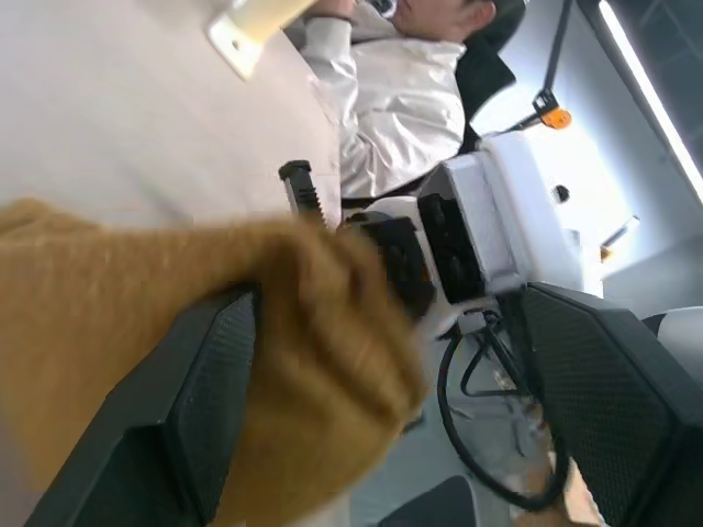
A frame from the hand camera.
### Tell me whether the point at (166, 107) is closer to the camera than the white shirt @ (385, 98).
Yes

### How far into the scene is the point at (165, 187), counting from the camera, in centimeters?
Approximately 19.7 cm.

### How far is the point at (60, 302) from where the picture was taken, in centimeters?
Roughly 8.6 cm from the viewpoint.

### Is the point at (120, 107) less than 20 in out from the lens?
Yes

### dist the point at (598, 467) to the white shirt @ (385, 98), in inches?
About 32.0 in.

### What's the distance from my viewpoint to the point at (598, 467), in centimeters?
7.3 cm.

